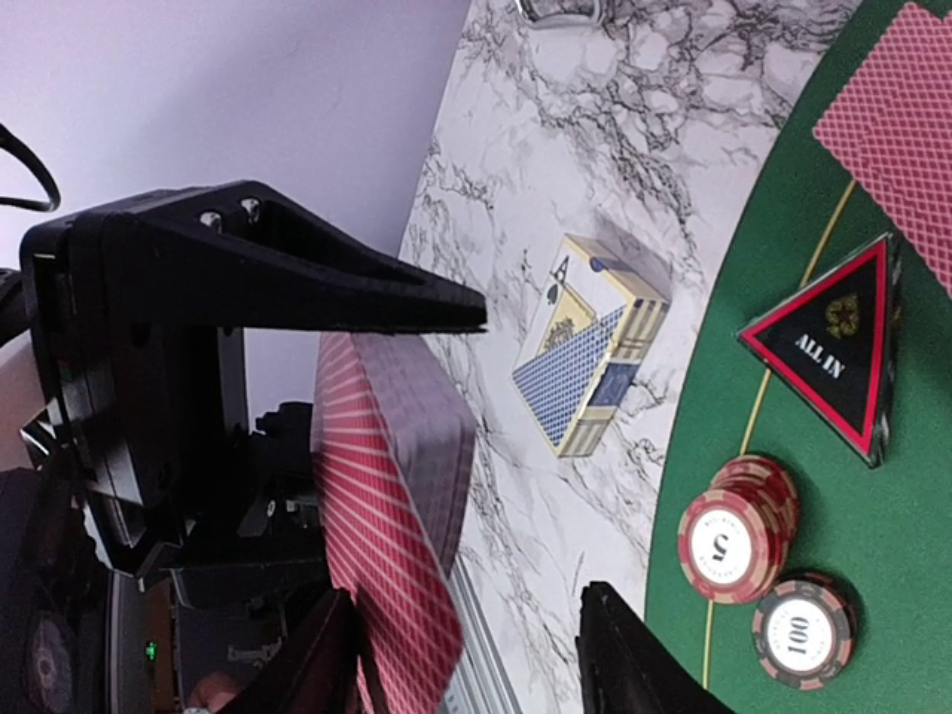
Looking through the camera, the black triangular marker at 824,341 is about 128 mm away.
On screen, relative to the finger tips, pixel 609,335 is higher.
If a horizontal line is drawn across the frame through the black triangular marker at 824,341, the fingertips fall below it.
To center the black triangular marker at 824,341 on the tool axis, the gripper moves 108 mm to the right and 35 mm up.
